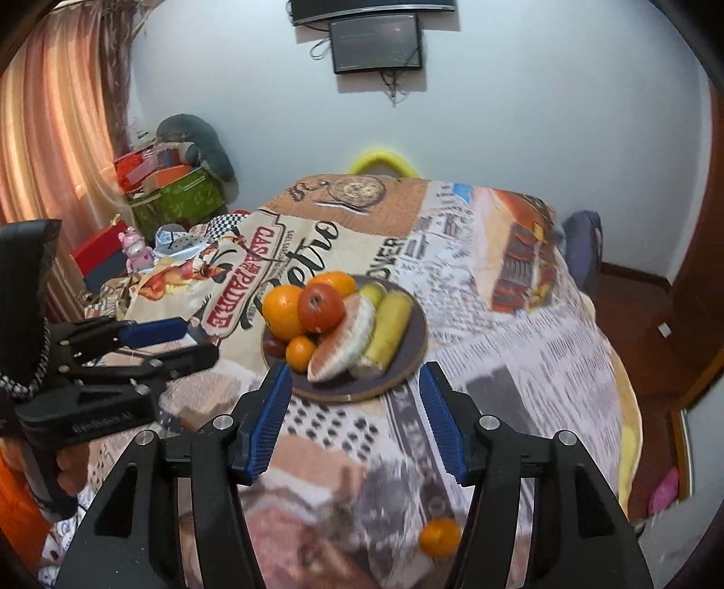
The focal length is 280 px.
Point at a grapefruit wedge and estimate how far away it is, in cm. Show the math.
Location: (346, 338)
Edges: (321, 382), (369, 298)
Size in pixels = √((369 - 321)² + (382 - 298)²) = 97 px
Actual size ≈ 9.6 cm
Distance from the camera = focal length × actual size / size in pixels = 280 × 9.6 / 97 = 27.7 cm
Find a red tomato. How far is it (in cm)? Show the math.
Location: (321, 308)
Edges: (311, 283), (329, 332)
Size in pixels = √((329 - 311)² + (332 - 283)²) = 52 px
Actual size ≈ 5.2 cm
Distance from the camera = focal length × actual size / size in pixels = 280 × 5.2 / 52 = 28.0 cm
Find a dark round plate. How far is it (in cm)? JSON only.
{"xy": [407, 358], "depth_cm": 28.5}
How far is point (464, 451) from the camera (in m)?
0.07
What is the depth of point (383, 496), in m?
0.20
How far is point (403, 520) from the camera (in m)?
0.18
